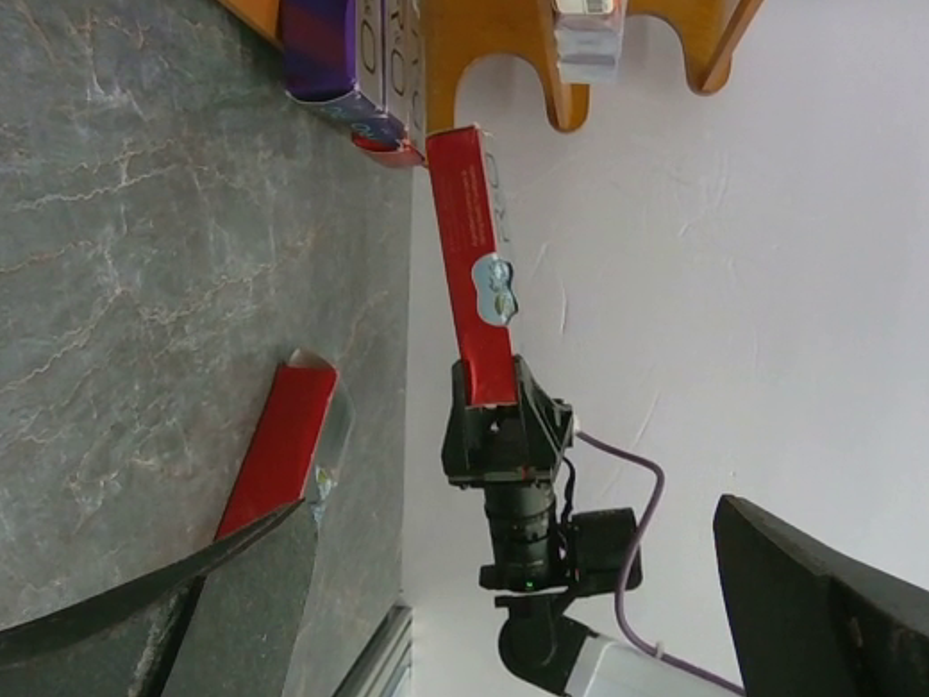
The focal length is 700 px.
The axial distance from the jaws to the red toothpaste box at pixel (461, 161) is 349 mm.
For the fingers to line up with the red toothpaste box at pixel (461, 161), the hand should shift 37 mm left.
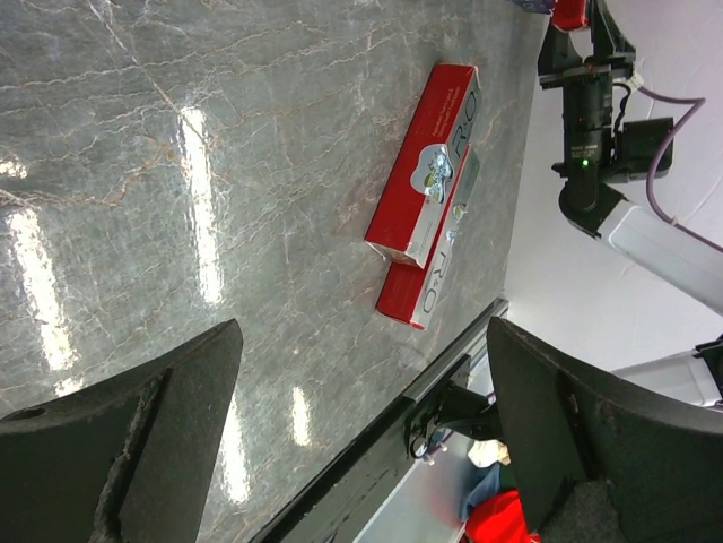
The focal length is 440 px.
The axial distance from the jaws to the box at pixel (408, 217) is 198 mm.
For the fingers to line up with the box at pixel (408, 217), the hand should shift 37 mm right.
